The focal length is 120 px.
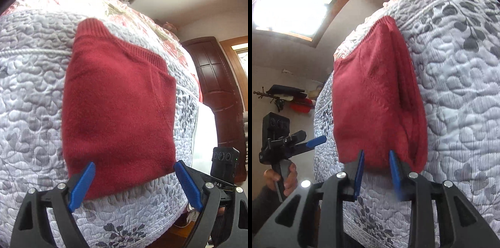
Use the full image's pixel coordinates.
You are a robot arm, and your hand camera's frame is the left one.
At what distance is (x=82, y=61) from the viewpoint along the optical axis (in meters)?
0.14

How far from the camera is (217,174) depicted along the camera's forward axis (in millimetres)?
175

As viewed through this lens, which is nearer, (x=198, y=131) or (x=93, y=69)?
(x=93, y=69)

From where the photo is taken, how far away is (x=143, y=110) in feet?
0.61

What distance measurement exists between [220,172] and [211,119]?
0.59 meters

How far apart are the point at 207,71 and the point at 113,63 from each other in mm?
1355

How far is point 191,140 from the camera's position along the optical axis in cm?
48.9

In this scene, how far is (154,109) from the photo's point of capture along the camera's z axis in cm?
20.4

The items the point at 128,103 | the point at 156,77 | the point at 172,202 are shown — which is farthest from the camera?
the point at 172,202

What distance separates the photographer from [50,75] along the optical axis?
15.8 cm

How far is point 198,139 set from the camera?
53.9 cm

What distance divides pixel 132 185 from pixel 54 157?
0.13 meters

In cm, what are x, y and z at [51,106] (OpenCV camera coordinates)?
(-11.8, -2.9, 16.3)

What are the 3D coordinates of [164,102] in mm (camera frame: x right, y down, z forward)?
(82, -45, 227)

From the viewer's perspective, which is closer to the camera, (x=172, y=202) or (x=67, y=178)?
(x=67, y=178)

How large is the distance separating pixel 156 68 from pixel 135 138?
0.542 ft

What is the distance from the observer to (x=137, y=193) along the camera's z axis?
22.6 centimetres
